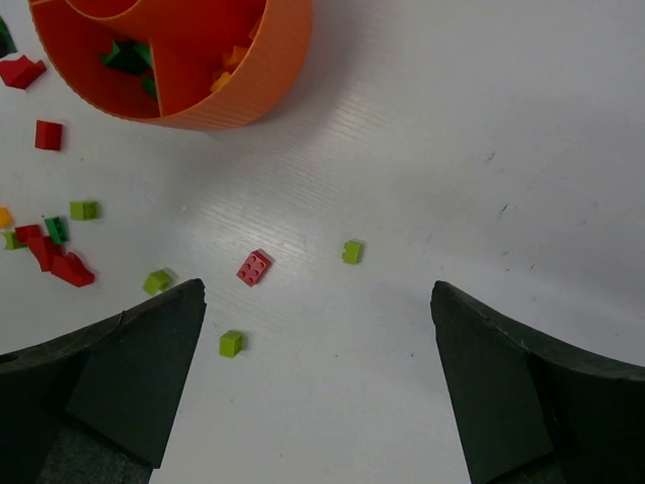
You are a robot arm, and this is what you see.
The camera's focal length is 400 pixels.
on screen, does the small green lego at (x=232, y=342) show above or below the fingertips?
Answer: Below.
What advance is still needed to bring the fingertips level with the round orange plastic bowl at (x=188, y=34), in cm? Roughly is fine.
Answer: 14 centimetres.
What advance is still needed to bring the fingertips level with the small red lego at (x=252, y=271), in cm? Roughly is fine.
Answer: 10 centimetres.
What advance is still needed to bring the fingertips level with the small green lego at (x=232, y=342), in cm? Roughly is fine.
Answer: 6 centimetres.
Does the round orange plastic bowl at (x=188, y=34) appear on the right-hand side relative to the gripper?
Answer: Nope.
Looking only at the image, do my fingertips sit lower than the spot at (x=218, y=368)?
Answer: Nope.
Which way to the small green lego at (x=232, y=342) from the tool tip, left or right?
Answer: Left.
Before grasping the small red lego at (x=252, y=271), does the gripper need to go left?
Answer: Yep.
